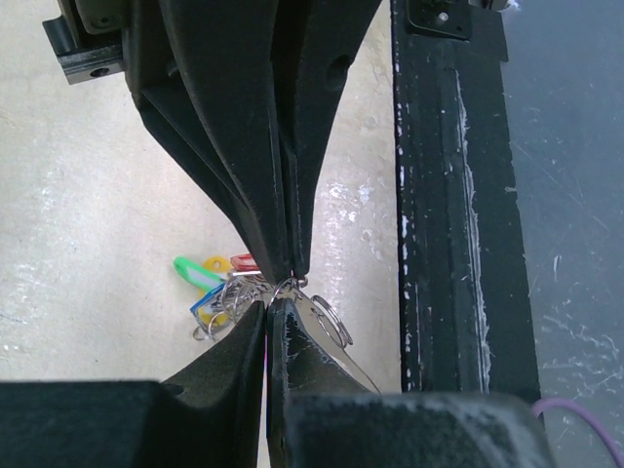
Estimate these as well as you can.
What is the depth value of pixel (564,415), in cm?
I'd say 32.5 centimeters.
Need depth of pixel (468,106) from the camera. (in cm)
Estimated at 40.1 centimeters.
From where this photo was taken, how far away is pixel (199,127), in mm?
Somewhere near 124 millimeters.
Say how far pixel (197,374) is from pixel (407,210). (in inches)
11.6 inches or so.
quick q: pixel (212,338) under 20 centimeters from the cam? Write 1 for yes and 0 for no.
0
